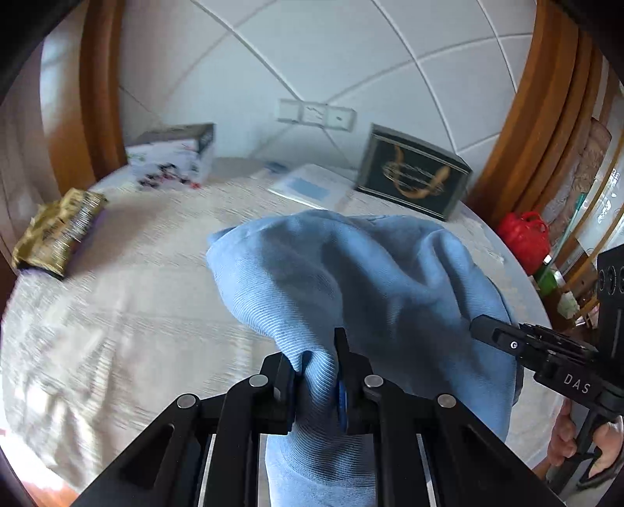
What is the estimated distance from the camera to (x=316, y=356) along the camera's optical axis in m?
0.082

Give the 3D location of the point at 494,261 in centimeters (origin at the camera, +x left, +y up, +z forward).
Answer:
(-49.1, 1.5, 51.6)

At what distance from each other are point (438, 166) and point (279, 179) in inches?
15.33

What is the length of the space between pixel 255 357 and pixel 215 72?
76.8 centimetres

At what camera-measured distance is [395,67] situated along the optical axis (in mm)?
512

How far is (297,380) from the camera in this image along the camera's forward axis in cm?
8.3

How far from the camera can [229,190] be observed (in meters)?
0.493

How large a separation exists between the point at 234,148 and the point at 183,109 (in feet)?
0.780

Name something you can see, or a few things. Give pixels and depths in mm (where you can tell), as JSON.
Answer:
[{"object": "white printed box", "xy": [172, 160], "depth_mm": 461}, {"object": "flat white packet", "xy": [308, 187], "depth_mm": 541}, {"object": "gold foil pack", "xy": [55, 234]}, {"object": "lace-covered table", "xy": [117, 312]}, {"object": "dark gift bag", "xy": [413, 176], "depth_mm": 509}, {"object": "light blue garment", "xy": [351, 281]}]

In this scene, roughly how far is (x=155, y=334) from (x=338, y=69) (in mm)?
776

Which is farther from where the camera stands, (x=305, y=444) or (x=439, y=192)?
(x=439, y=192)

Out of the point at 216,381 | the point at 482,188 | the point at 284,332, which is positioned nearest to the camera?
the point at 284,332

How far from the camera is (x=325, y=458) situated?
72 mm

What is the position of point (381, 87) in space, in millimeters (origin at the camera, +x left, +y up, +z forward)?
(-211, 553, 569)

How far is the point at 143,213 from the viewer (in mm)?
406

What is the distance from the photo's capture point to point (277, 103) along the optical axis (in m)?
0.601

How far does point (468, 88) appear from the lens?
53.8cm

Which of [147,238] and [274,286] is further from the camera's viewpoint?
[147,238]
